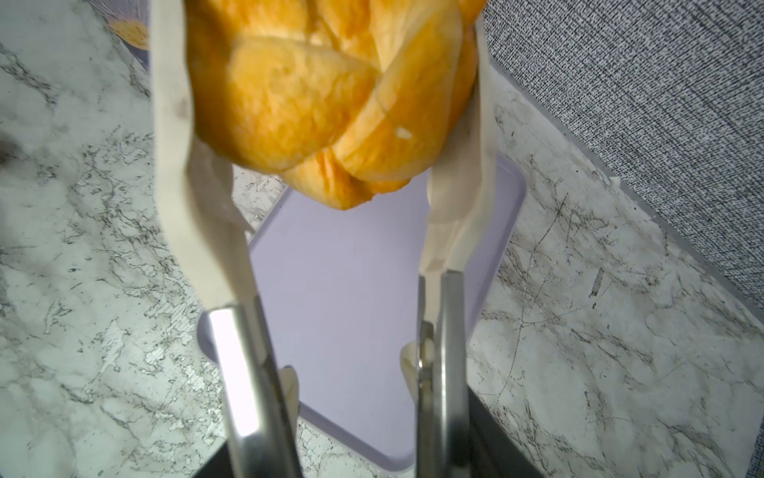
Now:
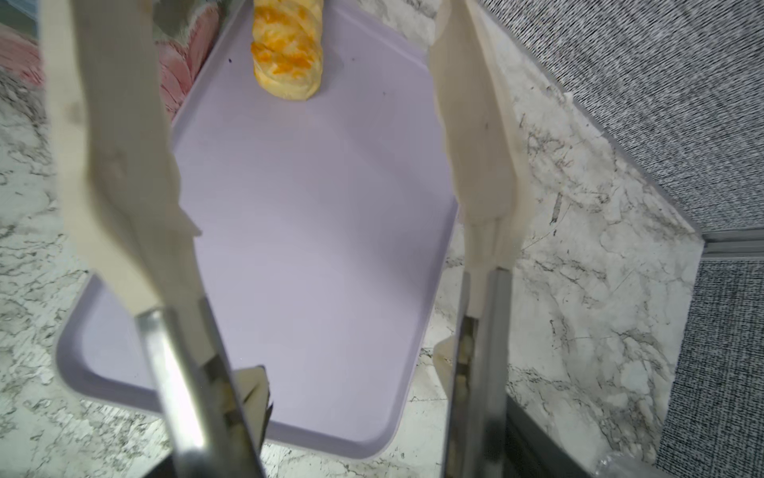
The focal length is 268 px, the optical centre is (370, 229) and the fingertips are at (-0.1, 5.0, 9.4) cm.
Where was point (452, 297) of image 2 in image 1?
[485, 346]
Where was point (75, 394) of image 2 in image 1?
[201, 355]
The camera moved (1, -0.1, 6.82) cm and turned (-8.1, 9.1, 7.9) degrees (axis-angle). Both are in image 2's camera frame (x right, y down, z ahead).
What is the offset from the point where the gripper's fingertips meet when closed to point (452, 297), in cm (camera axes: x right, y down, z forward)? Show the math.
Match in image 1: (485, 346)
Lens distortion: small, but non-square pixels can throw off triangulation
Depth by eye: about 28.9 cm
Right of the camera: about 8.9 cm
Down from the camera: about 6.9 cm
From the fingertips = (right, down, depth) - fingertips = (8.9, 6.9, 28.9) - (-0.1, 5.0, 9.4) = (9.0, 1.9, 19.5) cm
Between the fingers? no
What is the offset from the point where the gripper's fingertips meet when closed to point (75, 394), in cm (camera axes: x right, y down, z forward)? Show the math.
Match in image 1: (201, 355)
Lens distortion: small
Corrected for the turn = (201, 355) rotated by (8.1, -9.1, -7.9) degrees = (167, 348)
Parallax in x = 167 - 75 = 92 px
Pixels from centre = 167 - 370 = -203 px
Depth = (focal length * move right - pixels from centre * move ahead) / parallax = (268 * 1 - (-203) * 6.82) / 92 = (268 - (-1384.46)) / 92 = 1652.46 / 92 = 18.0 cm
Right of the camera: about -19.9 cm
Down from the camera: about 10.5 cm
From the fingertips = (right, down, depth) - fingertips = (-19.9, 10.5, 18.0) - (-0.1, 5.0, 9.4) = (-19.8, 5.5, 8.6) cm
Between the fingers? no
